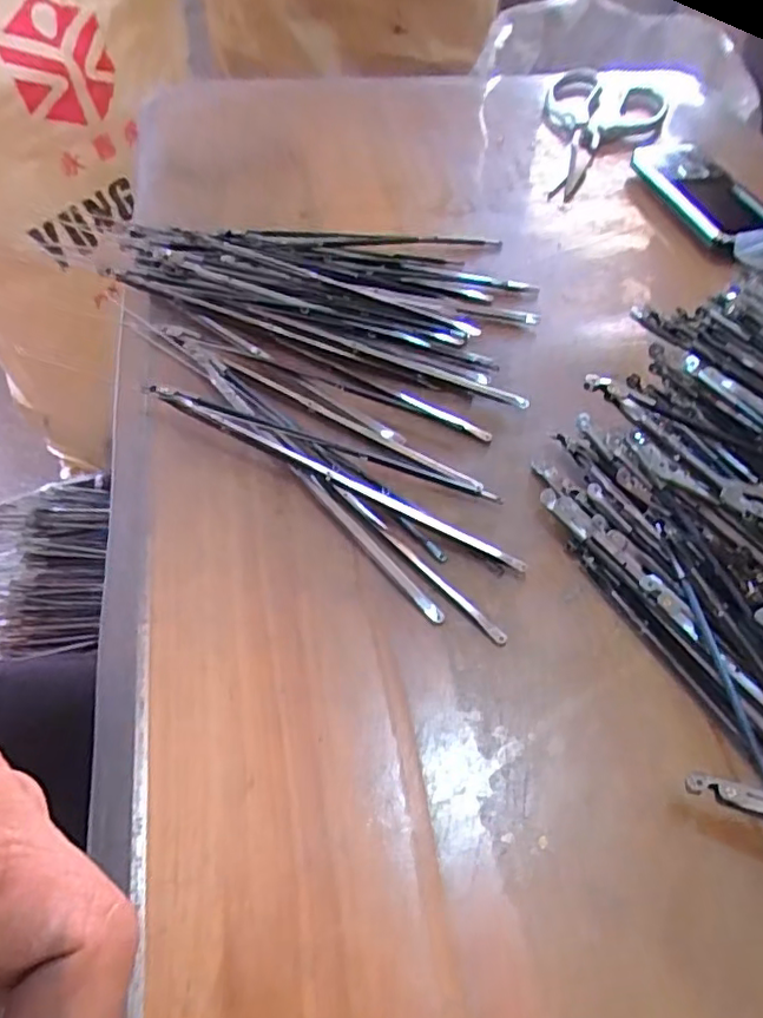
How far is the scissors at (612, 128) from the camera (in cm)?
51.0
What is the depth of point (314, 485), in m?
0.290
